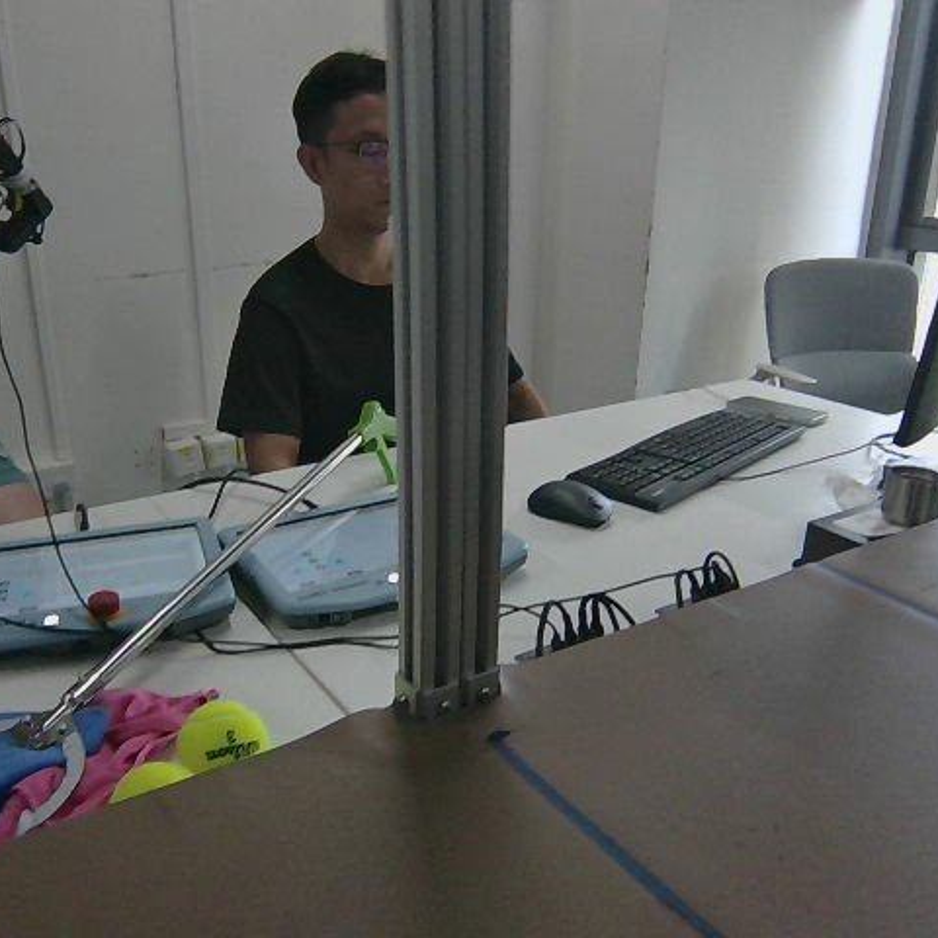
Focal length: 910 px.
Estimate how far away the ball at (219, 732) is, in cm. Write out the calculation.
Physical size ~ 6.3 cm
Opposite edges: (176, 747), (260, 719)
Size in the image = sqrt((260 - 176)**2 + (747 - 719)**2) = 89 px
Depth = focal length * physical size / size in the image = 910 * 6.3 / 89 = 64.4 cm
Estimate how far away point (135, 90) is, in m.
2.221
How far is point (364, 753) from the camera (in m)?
0.563
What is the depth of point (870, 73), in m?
2.535
